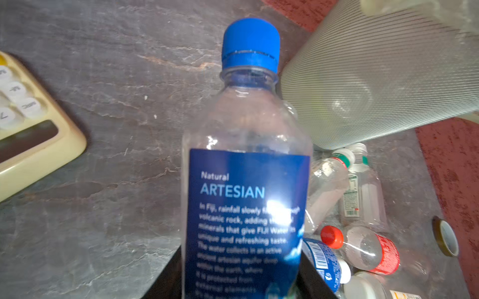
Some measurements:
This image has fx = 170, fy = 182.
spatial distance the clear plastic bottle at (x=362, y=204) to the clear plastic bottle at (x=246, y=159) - 13.4 inches
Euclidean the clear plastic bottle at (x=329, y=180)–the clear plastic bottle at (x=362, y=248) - 4.6 inches
